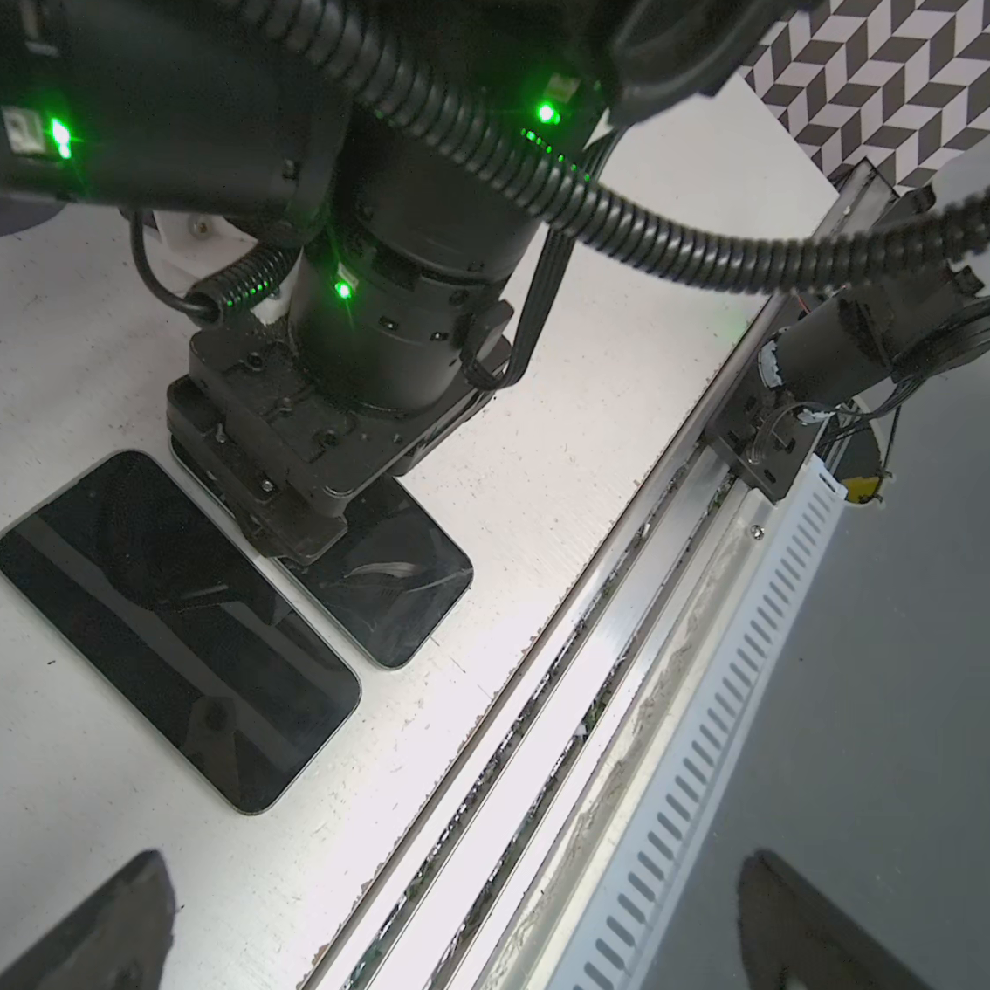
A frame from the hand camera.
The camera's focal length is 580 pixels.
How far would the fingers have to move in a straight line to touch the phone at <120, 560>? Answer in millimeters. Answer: Approximately 207 mm
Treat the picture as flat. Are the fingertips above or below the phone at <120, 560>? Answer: Below
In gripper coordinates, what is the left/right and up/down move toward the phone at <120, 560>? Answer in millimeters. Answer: 132 mm to the left, 29 mm down
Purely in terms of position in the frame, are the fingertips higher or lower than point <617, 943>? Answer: Higher
